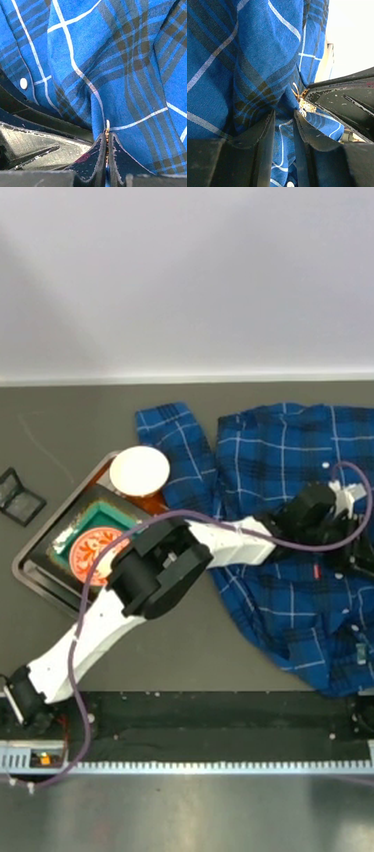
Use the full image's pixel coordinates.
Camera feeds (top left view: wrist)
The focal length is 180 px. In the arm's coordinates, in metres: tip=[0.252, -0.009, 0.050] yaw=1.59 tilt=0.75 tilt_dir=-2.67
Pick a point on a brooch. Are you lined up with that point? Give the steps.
Brooch: at (108, 125)
Spot straight below the gripper: (119, 127)
Gap right in the picture ≈ -0.009 m
Gap up in the picture ≈ 0.003 m
Picture right, in the arm's axes = (cos(yaw), sin(yaw)) = (cos(1.59), sin(1.59)) = (-0.019, 1.000)
Picture up, in the arm's axes = (-sin(yaw), cos(yaw)) = (-1.000, -0.019)
Move = gap right * picture right + gap up * picture up = -0.009 * (-0.019, 1.000) + 0.003 * (-1.000, -0.019) = (-0.003, -0.009) m
Target = tip + move = (0.252, -0.009) + (-0.003, -0.009) = (0.249, -0.018) m
Distance to move = sqrt((-0.003)^2 + (-0.009)^2) = 0.009 m
Lined up (within 0.02 m)? 0.009 < 0.02, so yes
